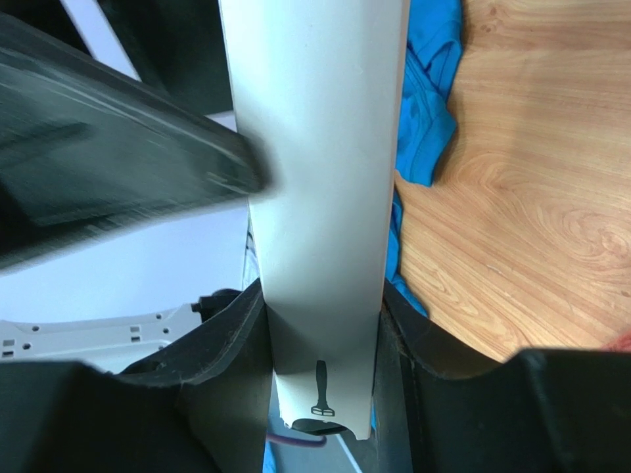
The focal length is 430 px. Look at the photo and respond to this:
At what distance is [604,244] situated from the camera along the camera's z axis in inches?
8.65

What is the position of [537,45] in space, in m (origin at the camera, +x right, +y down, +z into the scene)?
(0.134, -0.115, 0.250)

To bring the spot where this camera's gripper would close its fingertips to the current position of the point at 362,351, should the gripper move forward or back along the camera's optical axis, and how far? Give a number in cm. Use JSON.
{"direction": "back", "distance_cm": 2.5}

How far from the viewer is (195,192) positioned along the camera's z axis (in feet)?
0.296

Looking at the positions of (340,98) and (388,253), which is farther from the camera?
(388,253)

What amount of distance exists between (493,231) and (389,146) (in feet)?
0.750

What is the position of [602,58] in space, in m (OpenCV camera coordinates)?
(0.150, -0.093, 0.217)

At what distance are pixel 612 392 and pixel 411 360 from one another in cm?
4.5

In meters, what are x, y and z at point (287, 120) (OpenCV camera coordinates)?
(-0.005, -0.022, 0.082)

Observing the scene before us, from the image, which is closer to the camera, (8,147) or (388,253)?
(8,147)

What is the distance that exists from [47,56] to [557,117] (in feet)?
0.827

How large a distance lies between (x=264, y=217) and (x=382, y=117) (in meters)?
0.034

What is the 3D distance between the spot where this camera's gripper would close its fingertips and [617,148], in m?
0.176

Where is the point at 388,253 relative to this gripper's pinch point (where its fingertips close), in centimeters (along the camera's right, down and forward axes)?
(6.5, -0.1, 23.2)

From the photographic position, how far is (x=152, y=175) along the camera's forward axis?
0.090 meters

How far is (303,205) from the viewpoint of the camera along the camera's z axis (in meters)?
0.093

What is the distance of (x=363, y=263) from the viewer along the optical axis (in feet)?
0.334

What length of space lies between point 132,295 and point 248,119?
763mm

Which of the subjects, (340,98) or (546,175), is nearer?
(340,98)

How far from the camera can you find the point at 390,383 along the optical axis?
91 millimetres

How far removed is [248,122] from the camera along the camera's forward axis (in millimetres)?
83

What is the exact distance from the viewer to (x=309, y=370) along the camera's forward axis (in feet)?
0.431

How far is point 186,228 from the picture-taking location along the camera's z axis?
765 millimetres

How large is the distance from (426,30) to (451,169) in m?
0.111

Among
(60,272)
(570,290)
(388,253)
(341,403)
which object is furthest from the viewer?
(60,272)

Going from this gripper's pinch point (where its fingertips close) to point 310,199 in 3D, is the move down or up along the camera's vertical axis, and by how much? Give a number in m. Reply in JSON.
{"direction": "up", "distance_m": 0.025}

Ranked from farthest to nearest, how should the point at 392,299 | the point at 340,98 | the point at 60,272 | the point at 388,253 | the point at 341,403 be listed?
the point at 60,272, the point at 388,253, the point at 341,403, the point at 392,299, the point at 340,98
